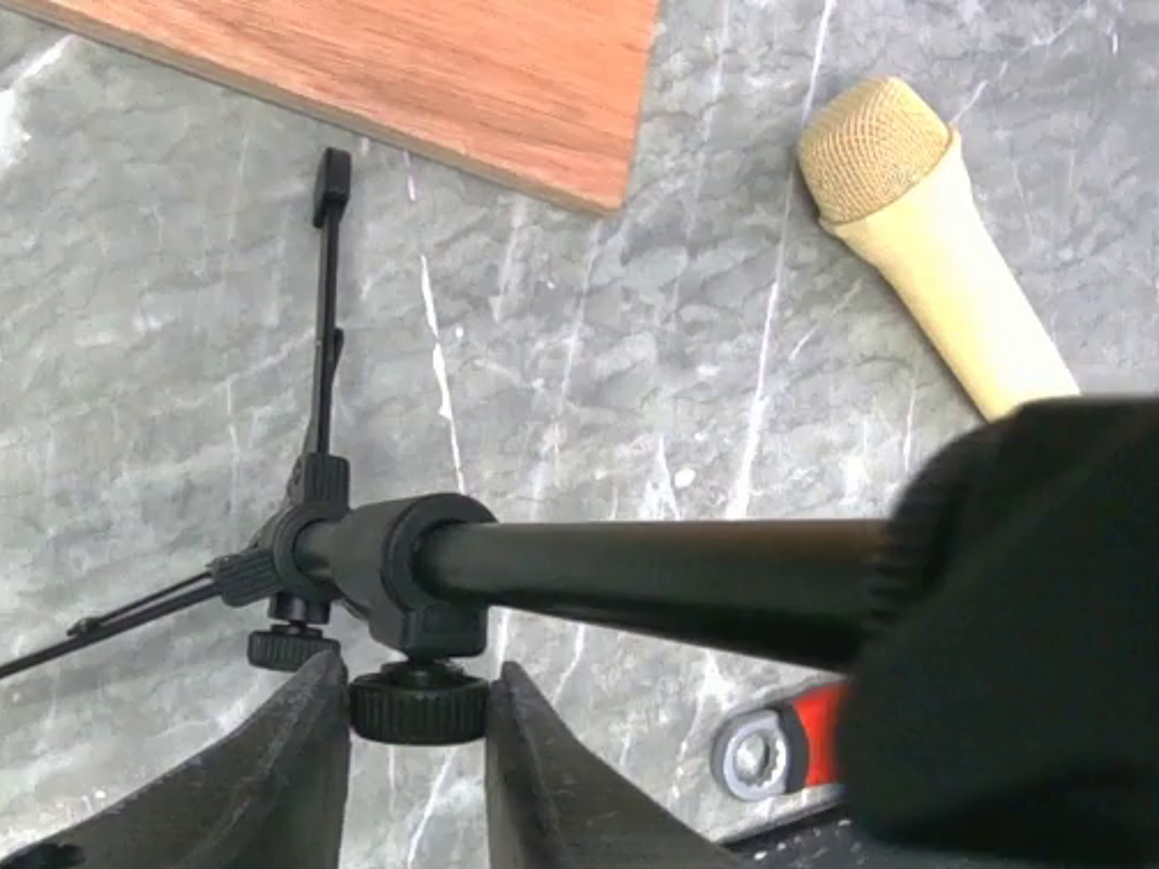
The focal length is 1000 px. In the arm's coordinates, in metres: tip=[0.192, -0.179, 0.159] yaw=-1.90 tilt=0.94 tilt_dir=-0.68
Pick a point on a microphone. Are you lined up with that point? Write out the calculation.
Microphone: at (885, 171)
Going straight down, the gripper lands at: (417, 676)
Offset right in the picture: about 0.209 m
Offset up in the picture: about 0.141 m
Picture right, in the arm's axes = (cos(yaw), sin(yaw)) = (cos(-1.90), sin(-1.90)) = (-0.323, -0.946)
Picture up, in the arm's axes = (-sin(yaw), cos(yaw)) = (0.946, -0.323)
Move = offset right * picture right + offset up * picture up = 0.209 * (-0.323, -0.946) + 0.141 * (0.946, -0.323) = (0.066, -0.243) m
Goal = tip + move = (0.192, -0.179) + (0.066, -0.243) = (0.258, -0.422) m
Distance to move = sqrt(0.066^2 + (-0.243)^2) = 0.252 m
Lined up (within 0.02 m)? 0.252 >= 0.02, so no
